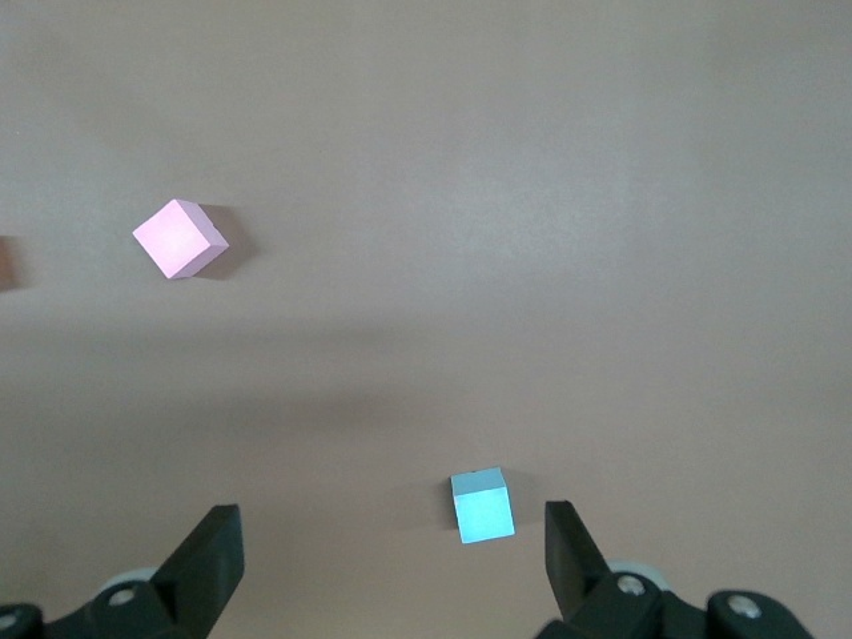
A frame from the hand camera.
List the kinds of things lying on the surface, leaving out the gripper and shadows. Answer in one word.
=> Cubes
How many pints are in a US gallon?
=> Eight pints
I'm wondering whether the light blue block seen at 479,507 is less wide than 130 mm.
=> yes
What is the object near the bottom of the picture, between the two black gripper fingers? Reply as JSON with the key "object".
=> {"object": "light blue cube"}
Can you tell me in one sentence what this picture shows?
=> A pink cube and a light blue cube rest on a plain greyish-beige surface, with two black gripper fingers at the bottom of the view.
